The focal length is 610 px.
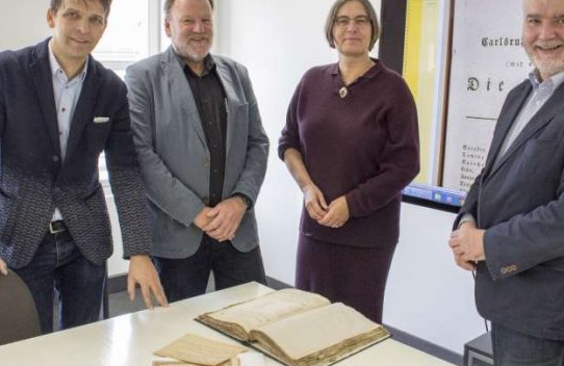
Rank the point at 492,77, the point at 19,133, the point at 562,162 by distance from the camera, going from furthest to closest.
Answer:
1. the point at 492,77
2. the point at 19,133
3. the point at 562,162

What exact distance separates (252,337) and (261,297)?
0.24m

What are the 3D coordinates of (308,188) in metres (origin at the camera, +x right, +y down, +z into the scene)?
(0.10, 0.02, 2.23)

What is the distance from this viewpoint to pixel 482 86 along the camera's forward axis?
2656 mm

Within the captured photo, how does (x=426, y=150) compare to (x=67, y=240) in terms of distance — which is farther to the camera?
(x=426, y=150)

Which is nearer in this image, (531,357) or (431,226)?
(531,357)

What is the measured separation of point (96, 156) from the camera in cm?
195

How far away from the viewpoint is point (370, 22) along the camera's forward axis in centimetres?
223

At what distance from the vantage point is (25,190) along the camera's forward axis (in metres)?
1.84

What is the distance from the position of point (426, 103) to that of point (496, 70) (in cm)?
40

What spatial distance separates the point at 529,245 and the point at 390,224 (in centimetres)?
77

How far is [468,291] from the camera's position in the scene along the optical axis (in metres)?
2.89

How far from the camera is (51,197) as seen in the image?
1870 mm

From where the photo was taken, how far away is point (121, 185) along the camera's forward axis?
194cm

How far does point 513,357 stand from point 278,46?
2.72 meters

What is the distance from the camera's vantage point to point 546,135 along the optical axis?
4.99 feet

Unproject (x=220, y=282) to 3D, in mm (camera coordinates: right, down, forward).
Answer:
(-224, 361, 2244)

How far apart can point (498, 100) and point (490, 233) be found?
3.97 ft

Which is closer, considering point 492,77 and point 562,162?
point 562,162

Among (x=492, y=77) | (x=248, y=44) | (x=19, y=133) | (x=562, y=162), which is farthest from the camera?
(x=248, y=44)

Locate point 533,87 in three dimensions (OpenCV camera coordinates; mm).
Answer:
(708, -268, 1694)

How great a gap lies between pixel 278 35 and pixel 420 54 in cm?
125

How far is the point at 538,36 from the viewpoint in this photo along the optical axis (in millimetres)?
1578
